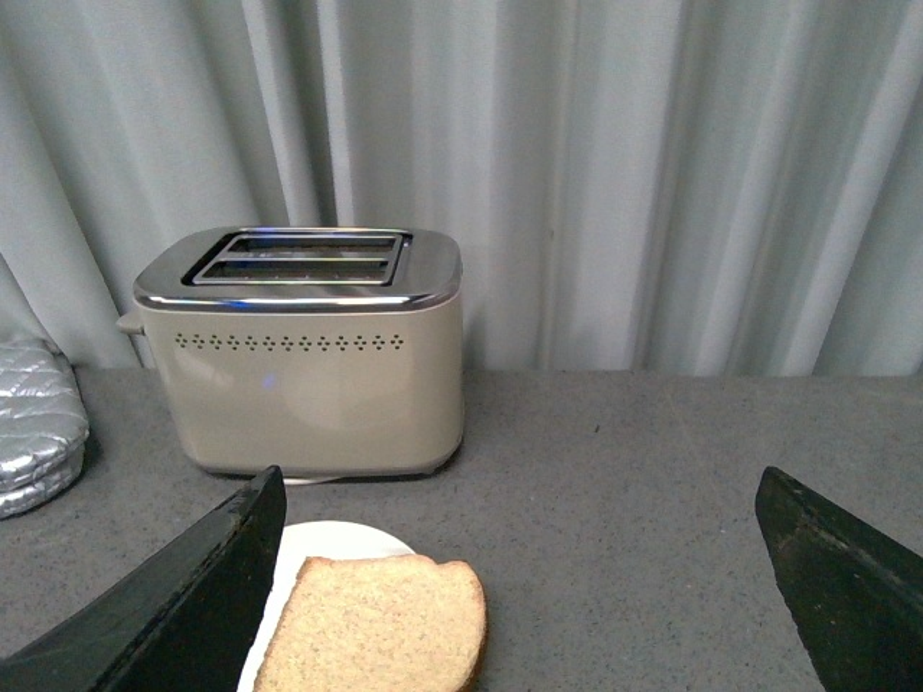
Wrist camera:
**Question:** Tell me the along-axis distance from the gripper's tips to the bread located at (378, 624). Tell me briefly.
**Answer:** 15.0 cm from the fingertips.

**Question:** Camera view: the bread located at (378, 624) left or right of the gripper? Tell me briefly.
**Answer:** Hmm, left.

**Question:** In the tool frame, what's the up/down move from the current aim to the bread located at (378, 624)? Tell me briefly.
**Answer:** Should be 25.9 cm down.

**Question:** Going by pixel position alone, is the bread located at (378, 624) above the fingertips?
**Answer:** No.

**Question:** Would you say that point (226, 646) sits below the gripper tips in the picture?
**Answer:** Yes.

